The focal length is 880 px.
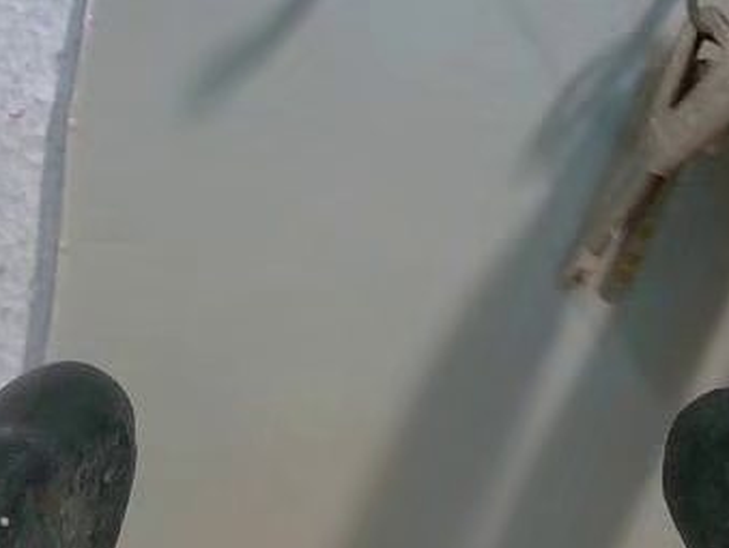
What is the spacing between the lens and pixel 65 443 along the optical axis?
0.252ft

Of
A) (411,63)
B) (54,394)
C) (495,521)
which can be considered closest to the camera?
(54,394)

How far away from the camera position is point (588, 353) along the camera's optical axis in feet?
0.618

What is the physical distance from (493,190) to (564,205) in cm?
1.5

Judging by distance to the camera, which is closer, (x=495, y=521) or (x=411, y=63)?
(x=411, y=63)

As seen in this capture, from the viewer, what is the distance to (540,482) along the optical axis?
199mm

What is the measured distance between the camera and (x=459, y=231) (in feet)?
0.572

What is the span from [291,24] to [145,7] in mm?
25

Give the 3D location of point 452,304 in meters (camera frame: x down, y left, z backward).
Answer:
(0.006, -0.018, -0.179)

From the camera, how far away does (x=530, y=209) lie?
0.176 m

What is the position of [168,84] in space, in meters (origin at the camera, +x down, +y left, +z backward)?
(-0.033, 0.035, -0.157)

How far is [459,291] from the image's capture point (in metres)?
0.179

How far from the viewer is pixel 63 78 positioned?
0.506ft

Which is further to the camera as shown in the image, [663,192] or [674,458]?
[663,192]

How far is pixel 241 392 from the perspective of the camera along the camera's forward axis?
17.6 cm

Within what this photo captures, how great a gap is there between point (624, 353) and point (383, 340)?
0.053 metres

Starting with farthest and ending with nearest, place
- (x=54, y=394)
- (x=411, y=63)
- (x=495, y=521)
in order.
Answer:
(x=495, y=521)
(x=411, y=63)
(x=54, y=394)

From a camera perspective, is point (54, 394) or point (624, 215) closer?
point (54, 394)

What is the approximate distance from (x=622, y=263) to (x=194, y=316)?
8.8 cm

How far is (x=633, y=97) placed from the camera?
17.2cm

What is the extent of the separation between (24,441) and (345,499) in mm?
126

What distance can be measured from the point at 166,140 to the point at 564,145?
0.076m

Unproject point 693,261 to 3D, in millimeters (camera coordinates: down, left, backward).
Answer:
(-3, -69, -185)
